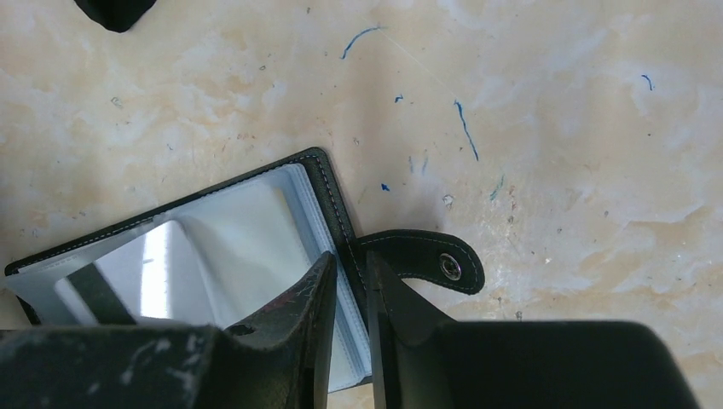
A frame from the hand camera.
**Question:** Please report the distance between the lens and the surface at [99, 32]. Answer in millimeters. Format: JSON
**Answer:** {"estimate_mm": 156}

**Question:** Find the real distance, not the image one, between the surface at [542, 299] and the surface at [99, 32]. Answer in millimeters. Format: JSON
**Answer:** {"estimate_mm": 218}

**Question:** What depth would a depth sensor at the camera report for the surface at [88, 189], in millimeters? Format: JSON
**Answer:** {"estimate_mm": 168}

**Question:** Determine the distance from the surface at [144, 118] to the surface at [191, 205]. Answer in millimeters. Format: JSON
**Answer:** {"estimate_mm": 44}

